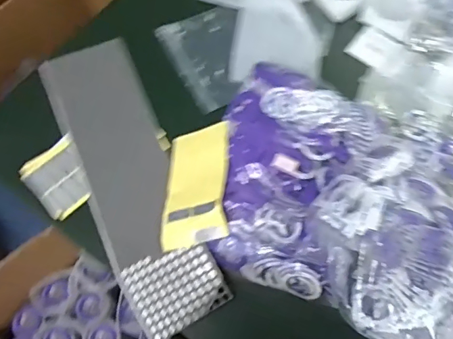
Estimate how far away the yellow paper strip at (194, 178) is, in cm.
70.9
